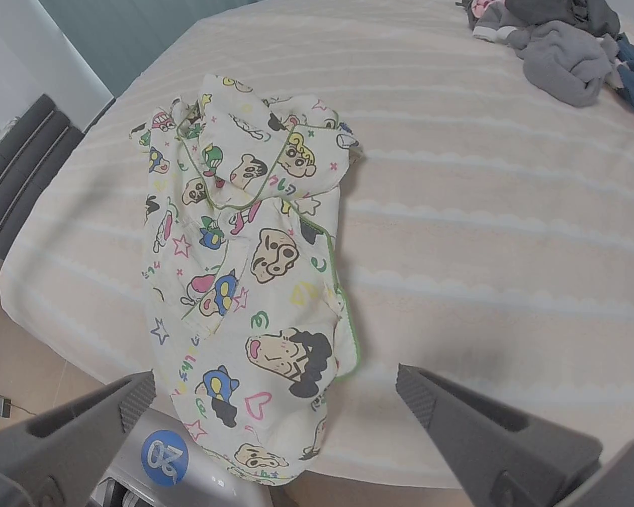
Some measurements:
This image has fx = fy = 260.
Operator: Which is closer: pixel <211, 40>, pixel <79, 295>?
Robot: Pixel <79, 295>
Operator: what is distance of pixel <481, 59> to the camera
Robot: 14.4 inches
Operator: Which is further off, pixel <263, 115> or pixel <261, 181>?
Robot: Pixel <263, 115>
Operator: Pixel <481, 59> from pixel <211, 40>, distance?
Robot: 32.2 inches
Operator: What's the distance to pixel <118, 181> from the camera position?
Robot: 14.8 inches
